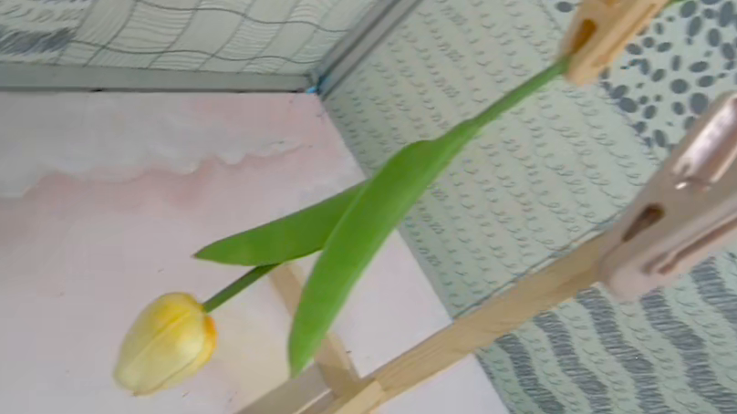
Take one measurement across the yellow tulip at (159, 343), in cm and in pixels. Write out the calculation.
Actual size ≈ 3.3 cm
Edge pixels: (135, 319), (191, 375)
Apparent size = √((191 − 135)² + (375 − 319)²) = 79 px
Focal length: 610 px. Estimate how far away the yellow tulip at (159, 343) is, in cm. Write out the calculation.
Distance from the camera = focal length × actual size / apparent size = 610 × 3.3 / 79 = 25.5 cm
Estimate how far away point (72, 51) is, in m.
0.510
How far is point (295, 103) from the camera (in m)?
0.726
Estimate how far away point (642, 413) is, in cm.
67.2
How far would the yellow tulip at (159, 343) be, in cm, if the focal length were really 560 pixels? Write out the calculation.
Distance from the camera = focal length × actual size / apparent size = 560 × 3.3 / 79 = 23.4 cm
